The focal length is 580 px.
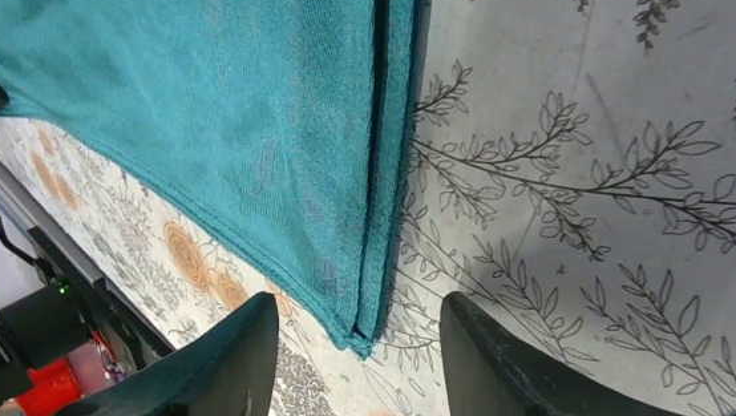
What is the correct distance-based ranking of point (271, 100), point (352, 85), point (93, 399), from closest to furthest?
point (93, 399) < point (352, 85) < point (271, 100)

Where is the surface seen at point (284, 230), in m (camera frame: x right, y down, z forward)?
(-0.028, 0.008, 0.194)

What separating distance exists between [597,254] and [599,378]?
0.108 ft

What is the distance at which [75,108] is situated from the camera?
27.2 cm

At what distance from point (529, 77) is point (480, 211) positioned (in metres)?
0.035

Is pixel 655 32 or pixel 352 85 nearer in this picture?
pixel 655 32

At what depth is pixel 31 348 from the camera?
1.529 feet

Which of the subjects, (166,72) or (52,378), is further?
(52,378)

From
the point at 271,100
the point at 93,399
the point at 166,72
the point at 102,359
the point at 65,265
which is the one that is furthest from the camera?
the point at 102,359

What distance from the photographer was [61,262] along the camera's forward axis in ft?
1.665

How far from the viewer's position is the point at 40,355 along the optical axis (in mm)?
473

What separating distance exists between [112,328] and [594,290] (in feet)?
1.414

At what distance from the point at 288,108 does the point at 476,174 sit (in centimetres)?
5.9

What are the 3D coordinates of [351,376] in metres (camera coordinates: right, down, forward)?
(-0.006, 0.064, 0.217)

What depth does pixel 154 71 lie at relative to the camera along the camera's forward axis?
0.702 ft

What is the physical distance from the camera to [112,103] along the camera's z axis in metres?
0.252

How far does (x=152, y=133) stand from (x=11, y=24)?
10.0cm

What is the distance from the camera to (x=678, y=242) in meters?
0.104

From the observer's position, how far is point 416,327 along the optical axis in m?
0.173

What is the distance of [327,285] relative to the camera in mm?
186

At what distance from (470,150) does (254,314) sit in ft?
0.194

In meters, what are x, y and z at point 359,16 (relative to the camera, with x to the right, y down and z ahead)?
(-0.002, -0.042, 0.129)

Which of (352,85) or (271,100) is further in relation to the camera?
(271,100)
